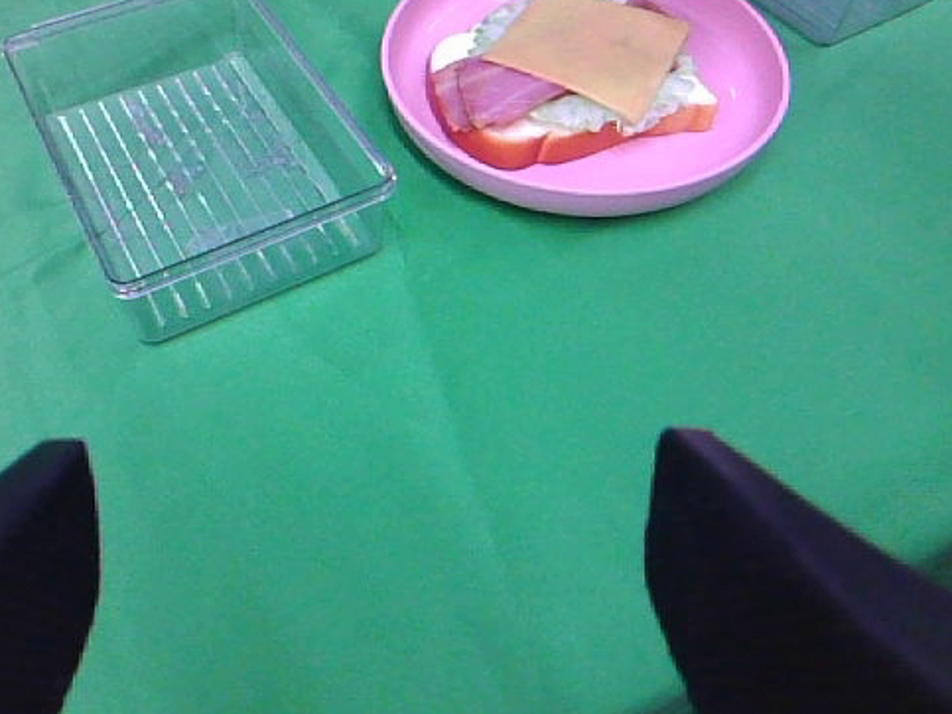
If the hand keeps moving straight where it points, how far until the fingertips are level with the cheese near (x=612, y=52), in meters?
0.409 meters
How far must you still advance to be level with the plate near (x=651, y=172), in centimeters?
37.1 centimeters
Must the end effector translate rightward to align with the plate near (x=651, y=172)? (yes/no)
yes
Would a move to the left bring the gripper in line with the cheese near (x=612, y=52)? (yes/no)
no
